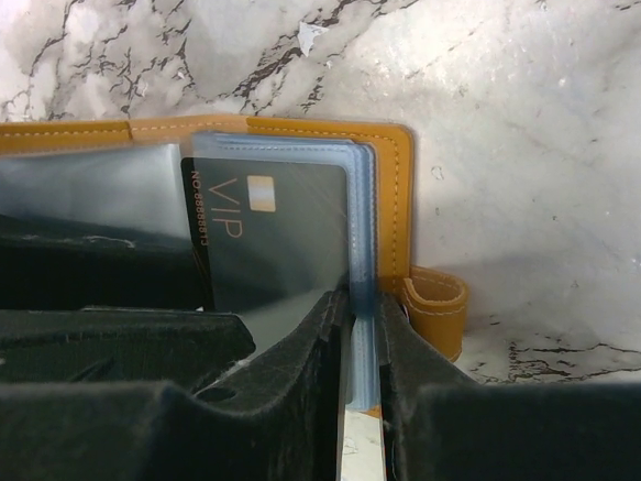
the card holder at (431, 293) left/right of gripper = right
